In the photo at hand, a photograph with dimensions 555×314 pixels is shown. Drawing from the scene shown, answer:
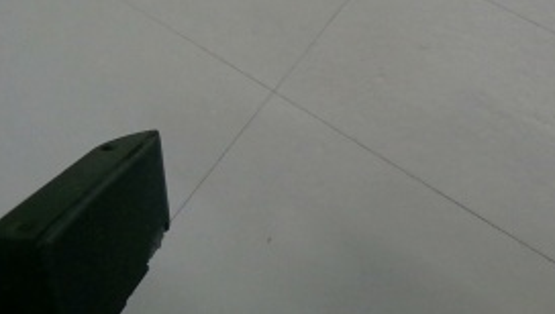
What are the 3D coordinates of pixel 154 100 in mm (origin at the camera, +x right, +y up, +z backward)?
(-50, 24, -190)

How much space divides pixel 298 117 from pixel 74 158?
0.090m

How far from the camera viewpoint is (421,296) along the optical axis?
0.505ft

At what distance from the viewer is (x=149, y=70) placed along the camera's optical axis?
19.5 centimetres

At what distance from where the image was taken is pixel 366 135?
0.574 ft

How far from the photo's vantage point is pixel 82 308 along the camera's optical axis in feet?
0.240

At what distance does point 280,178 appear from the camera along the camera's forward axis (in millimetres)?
173

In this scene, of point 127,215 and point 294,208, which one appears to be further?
point 294,208

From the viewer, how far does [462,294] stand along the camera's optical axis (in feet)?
0.500

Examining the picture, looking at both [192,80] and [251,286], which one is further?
[192,80]

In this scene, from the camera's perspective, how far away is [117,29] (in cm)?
20.3

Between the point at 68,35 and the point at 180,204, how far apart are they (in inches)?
3.78

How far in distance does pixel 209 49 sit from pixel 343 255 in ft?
0.341

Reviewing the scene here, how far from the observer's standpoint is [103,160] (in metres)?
0.086

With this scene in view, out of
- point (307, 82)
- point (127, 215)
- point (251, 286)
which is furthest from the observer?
point (307, 82)

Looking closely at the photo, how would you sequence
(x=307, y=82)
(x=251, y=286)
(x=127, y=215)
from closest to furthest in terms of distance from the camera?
(x=127, y=215)
(x=251, y=286)
(x=307, y=82)

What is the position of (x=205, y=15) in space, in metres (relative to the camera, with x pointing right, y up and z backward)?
(-0.032, 0.064, -0.202)

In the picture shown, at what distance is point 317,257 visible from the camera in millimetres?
162

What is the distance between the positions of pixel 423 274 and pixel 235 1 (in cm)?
14.2

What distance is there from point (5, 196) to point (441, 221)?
0.165m

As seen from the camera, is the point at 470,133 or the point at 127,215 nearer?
the point at 127,215

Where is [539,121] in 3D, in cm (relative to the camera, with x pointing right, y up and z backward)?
(10.7, 1.4, -16.8)
